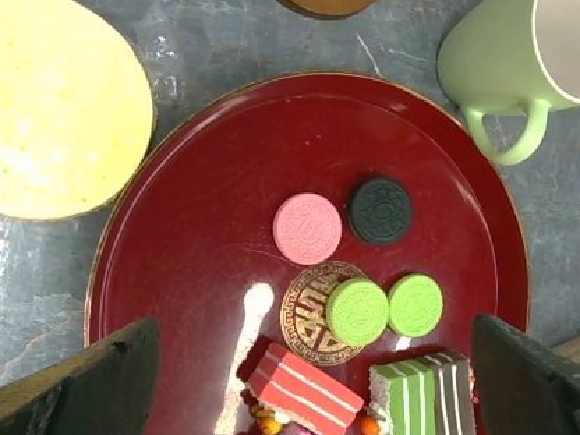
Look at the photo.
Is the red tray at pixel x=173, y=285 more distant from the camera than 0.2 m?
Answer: Yep.
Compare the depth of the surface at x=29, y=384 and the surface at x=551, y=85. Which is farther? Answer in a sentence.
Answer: Of the two, the surface at x=29, y=384 and the surface at x=551, y=85, the farther is the surface at x=551, y=85.
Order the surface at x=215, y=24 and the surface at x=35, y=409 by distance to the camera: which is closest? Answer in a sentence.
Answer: Weighing the surface at x=215, y=24 against the surface at x=35, y=409 for camera distance, the nearer is the surface at x=35, y=409.
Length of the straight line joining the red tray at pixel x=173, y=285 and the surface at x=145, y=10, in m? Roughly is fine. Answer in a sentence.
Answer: The Euclidean distance from the red tray at pixel x=173, y=285 to the surface at x=145, y=10 measures 0.15 m.
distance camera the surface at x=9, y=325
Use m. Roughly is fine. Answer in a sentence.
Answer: Looking through the camera, the surface at x=9, y=325 is about 0.29 m away.
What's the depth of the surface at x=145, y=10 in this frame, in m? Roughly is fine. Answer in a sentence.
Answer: The z-distance from the camera to the surface at x=145, y=10 is 0.32 m.
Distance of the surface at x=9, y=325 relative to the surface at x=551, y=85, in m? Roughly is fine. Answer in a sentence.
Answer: The estimated distance from the surface at x=9, y=325 to the surface at x=551, y=85 is 0.32 m.
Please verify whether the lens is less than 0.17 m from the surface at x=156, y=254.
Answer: Nope.
